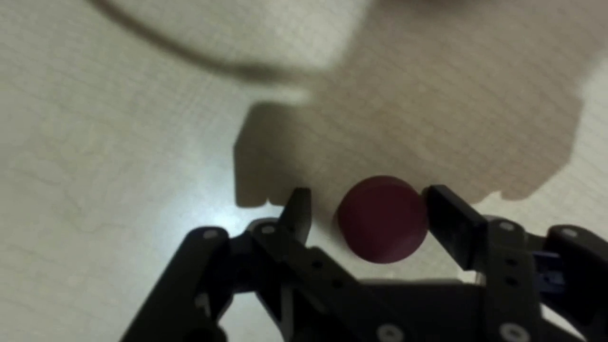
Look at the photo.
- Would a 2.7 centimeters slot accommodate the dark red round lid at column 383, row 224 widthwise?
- no
